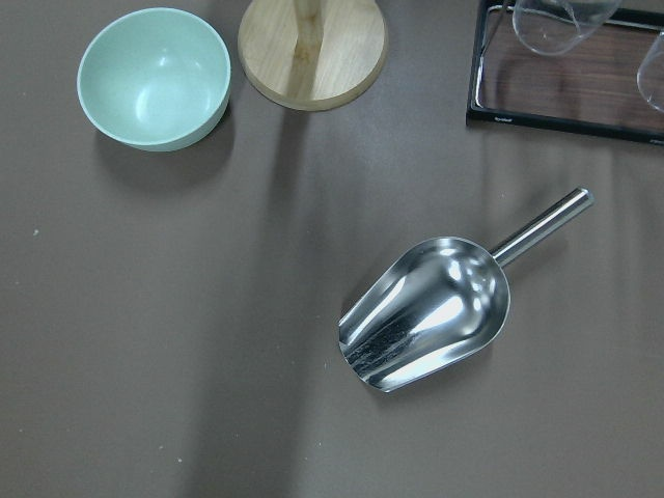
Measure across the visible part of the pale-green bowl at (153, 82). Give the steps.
True size ≈ 13.1 cm
Edge pixels: (77, 72), (228, 85)
Apparent size = √((228 − 77)² + (85 − 72)²) = 152 px
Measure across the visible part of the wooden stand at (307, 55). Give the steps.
True size ≈ 14.3 cm
Edge pixels: (240, 55), (385, 55)
Apparent size = 385 − 240 = 145 px
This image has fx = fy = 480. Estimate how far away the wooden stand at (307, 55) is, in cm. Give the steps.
Distance = focal length × true size ÷ apparent size = 480 × 14.3 ÷ 145 = 47.3 cm
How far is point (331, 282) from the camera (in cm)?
43.2
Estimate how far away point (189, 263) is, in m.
0.438
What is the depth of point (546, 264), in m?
0.431
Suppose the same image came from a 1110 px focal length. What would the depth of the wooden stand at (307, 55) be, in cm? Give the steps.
Distance = focal length × true size ÷ apparent size = 1110 × 14.3 ÷ 145 = 109.5 cm
